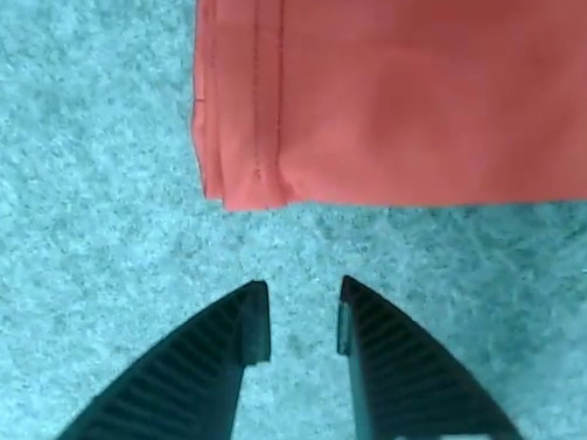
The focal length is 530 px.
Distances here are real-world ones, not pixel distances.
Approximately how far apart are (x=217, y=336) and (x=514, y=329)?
0.148m

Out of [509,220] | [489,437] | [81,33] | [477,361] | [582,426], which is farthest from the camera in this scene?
[582,426]

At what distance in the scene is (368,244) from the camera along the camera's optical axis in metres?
0.190

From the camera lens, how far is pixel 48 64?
0.153 meters

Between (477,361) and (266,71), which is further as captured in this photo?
(477,361)

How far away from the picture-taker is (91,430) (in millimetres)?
84

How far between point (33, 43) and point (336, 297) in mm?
130

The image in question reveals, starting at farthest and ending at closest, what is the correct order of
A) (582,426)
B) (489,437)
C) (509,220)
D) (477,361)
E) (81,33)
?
(582,426)
(477,361)
(509,220)
(81,33)
(489,437)

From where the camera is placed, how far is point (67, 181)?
17.2 centimetres

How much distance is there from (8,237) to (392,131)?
13.3 centimetres

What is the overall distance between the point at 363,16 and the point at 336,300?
103 mm

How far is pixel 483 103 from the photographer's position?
0.165m

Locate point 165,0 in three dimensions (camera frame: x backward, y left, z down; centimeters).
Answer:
(-14.6, 3.6, -6.1)

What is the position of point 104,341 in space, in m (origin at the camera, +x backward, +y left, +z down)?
(-0.206, 0.073, 0.047)

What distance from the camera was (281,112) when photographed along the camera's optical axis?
0.532 feet

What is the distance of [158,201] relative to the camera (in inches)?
6.97

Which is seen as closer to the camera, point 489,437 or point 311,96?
point 489,437

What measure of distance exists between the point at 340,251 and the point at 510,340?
0.085m

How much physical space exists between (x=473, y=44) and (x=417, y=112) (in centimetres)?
2.5

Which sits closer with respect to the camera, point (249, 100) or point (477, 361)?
point (249, 100)

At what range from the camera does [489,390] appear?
0.231 meters

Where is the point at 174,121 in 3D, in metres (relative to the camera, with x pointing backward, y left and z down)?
(-0.163, 0.037, -0.030)

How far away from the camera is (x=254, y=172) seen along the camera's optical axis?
0.171 m
